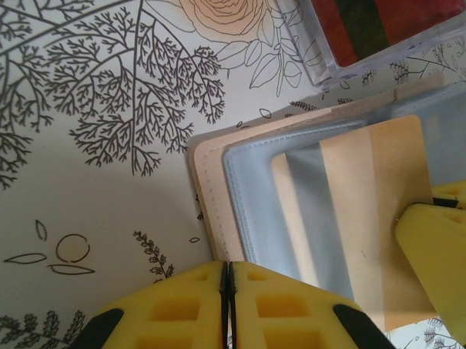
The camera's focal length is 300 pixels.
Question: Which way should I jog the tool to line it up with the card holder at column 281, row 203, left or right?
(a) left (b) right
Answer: b

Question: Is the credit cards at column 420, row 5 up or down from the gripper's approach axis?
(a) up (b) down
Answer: a

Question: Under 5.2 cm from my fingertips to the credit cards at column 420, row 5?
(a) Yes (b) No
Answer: b

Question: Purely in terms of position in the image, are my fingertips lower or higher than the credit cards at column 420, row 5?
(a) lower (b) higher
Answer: a

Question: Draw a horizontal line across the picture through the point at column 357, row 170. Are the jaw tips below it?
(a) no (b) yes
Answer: b

